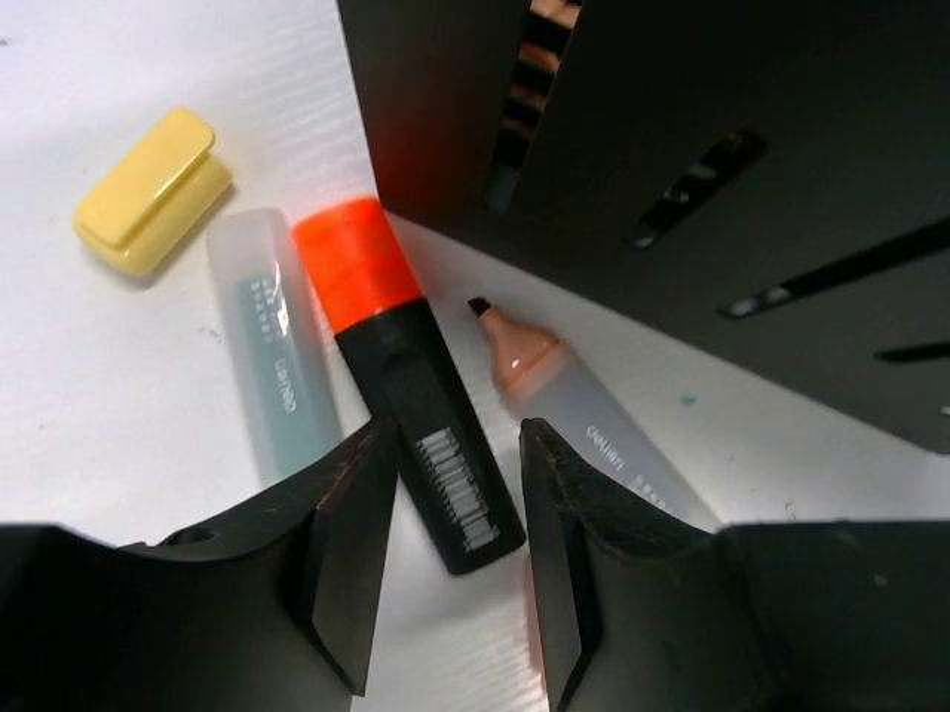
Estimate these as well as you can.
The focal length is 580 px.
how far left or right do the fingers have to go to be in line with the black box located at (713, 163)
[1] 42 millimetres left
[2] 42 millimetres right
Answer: 2
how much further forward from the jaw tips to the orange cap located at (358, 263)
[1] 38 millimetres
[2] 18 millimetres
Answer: 1
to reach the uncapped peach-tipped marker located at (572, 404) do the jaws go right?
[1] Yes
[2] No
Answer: 1
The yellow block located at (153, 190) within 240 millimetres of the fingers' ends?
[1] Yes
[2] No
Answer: 1
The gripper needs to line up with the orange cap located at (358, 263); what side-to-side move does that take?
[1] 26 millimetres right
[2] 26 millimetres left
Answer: 2
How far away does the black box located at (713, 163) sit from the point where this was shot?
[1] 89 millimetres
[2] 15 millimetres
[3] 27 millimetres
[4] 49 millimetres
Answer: 1
